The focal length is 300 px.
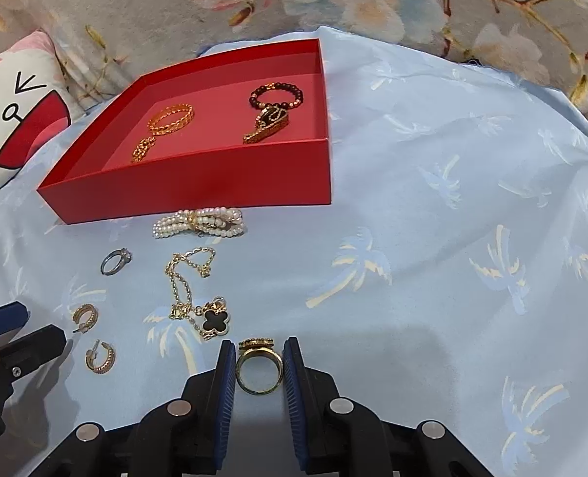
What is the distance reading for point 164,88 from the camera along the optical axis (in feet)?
1.167

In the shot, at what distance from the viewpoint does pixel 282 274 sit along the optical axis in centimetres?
15.7

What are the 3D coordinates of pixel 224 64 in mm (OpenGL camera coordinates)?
(-81, 225, -333)

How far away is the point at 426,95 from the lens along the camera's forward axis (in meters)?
0.269

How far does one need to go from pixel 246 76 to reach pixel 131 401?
371 millimetres

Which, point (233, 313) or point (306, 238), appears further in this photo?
point (306, 238)

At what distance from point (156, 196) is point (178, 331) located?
103 mm

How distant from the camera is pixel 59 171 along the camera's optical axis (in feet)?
0.707

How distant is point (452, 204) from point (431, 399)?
0.130 metres

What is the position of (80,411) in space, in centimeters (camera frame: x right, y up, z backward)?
(-10.6, -8.5, -10.4)

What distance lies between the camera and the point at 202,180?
18.2cm

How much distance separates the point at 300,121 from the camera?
266mm

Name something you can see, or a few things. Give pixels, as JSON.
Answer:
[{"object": "gold ring", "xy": [258, 389]}]

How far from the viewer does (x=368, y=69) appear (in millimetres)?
305

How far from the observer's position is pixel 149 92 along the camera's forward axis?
354mm

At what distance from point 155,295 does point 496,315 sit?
0.183 metres

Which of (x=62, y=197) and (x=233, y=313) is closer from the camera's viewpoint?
(x=233, y=313)

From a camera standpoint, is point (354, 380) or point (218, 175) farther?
point (218, 175)
